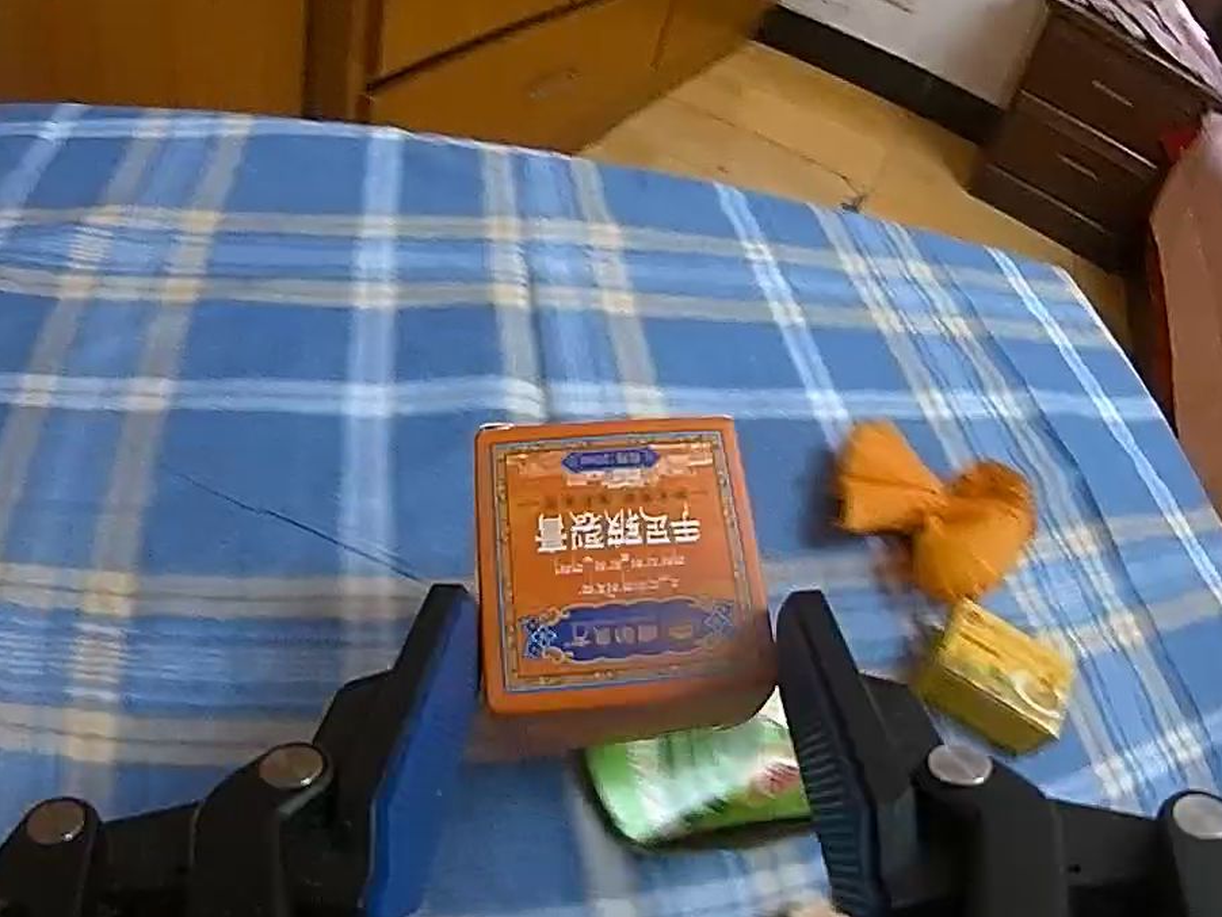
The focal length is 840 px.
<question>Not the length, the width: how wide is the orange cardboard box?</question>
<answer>0.044 metres.</answer>
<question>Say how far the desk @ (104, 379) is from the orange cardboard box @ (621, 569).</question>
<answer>0.180 metres.</answer>
